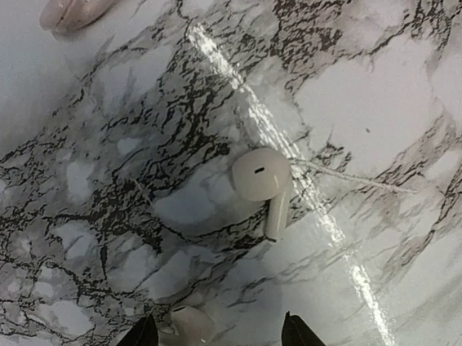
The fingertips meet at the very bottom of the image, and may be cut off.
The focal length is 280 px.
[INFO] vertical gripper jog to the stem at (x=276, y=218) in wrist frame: Up by 0.04 meters
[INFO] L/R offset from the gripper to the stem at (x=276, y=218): Right by 0.02 meters
